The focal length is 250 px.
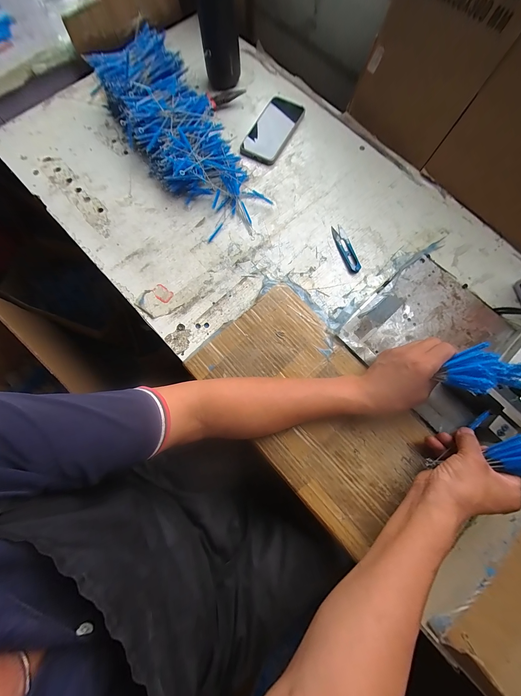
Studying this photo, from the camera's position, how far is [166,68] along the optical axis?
18.81 inches

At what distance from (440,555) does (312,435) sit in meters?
0.180

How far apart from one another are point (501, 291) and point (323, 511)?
48.8cm

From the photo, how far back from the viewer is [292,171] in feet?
1.648

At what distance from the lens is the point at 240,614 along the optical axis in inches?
14.07

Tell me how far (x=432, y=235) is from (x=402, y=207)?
0.080 m

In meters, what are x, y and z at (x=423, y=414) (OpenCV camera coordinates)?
(0.252, 0.103, 0.380)

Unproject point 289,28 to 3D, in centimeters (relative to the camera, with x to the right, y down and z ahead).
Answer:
(6.7, -72.6, 55.8)

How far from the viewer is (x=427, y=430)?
1.233 ft

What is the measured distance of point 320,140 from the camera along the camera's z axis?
1.767 feet

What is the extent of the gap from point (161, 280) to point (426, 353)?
16.94 inches

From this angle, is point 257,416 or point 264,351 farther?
point 264,351

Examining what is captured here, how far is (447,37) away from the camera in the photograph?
1.330 feet

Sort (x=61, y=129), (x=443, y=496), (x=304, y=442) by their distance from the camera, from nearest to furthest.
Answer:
(x=443, y=496) → (x=304, y=442) → (x=61, y=129)

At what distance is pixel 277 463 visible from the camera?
368 millimetres

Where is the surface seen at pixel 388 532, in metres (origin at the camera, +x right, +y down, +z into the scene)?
(0.152, 0.220, 0.294)

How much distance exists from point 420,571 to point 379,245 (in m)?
0.475

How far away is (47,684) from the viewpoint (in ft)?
0.456

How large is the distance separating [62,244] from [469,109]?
128.1 centimetres

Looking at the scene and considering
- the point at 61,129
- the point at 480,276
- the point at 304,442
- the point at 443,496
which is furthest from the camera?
the point at 61,129

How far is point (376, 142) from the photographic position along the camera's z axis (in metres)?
0.531

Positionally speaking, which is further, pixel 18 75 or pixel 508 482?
pixel 18 75

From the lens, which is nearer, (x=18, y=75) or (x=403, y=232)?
(x=403, y=232)
